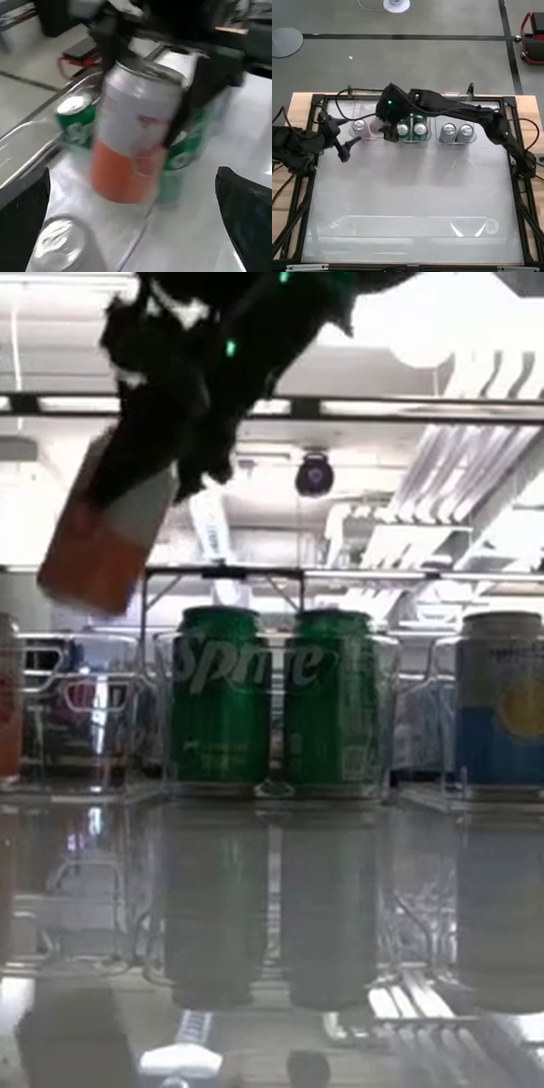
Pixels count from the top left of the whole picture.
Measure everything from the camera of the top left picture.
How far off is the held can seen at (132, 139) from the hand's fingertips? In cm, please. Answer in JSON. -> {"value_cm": 8.3}
